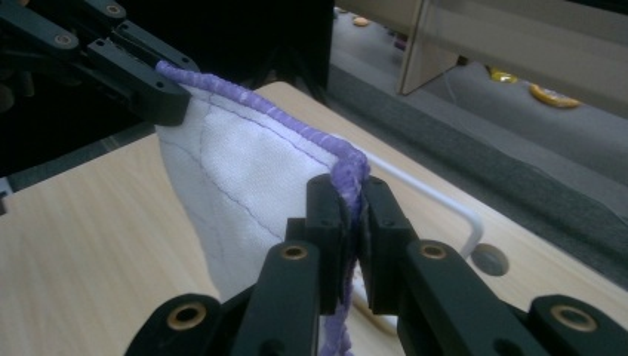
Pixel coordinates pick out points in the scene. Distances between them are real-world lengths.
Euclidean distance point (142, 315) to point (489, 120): 179 centimetres
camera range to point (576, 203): 132 centimetres
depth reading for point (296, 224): 9 centimetres
